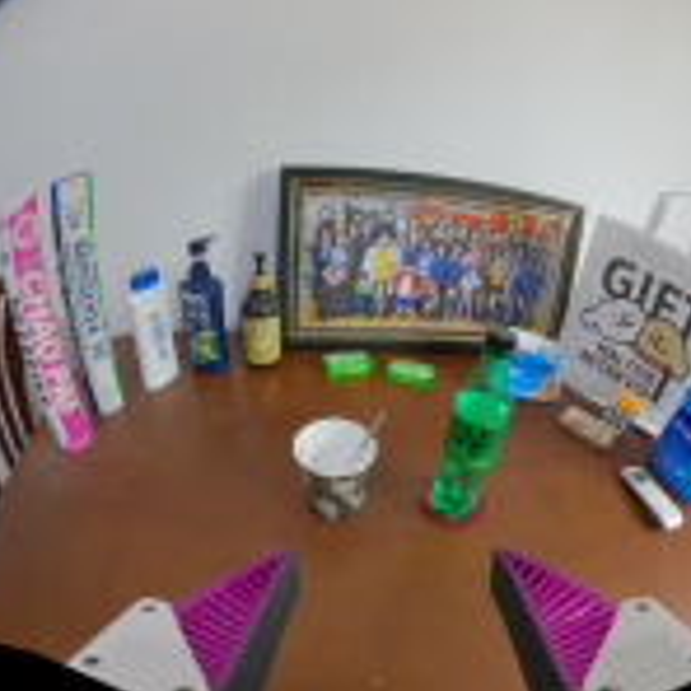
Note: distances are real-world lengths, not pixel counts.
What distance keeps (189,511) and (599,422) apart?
675mm

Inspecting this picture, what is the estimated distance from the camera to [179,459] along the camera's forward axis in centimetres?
53.8

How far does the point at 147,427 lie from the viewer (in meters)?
0.592

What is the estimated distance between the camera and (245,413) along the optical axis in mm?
638

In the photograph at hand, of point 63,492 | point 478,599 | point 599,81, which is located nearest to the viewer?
point 478,599

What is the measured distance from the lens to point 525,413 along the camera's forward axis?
667mm

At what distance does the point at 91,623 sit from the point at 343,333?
663 millimetres

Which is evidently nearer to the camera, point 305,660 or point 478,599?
point 305,660

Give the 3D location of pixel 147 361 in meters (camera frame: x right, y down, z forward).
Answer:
(-0.347, 0.018, 0.652)

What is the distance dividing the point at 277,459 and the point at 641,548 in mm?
537

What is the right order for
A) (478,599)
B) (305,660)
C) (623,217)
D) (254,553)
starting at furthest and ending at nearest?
(623,217), (254,553), (478,599), (305,660)

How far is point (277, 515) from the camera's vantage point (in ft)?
1.532

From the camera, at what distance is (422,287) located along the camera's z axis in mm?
787

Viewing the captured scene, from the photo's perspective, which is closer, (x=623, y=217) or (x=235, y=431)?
(x=235, y=431)

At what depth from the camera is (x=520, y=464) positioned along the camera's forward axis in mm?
554

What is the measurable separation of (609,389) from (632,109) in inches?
27.39

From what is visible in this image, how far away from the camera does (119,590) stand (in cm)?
34.8

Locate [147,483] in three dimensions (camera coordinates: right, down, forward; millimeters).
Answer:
(-281, 178, 494)

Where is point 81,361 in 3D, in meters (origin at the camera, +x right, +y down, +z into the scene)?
(-0.431, 0.010, 0.559)

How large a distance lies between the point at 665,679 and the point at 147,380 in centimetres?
75.8

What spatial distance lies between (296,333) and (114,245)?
455 millimetres

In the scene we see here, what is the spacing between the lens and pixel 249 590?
114mm

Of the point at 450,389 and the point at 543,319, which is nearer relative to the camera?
the point at 450,389
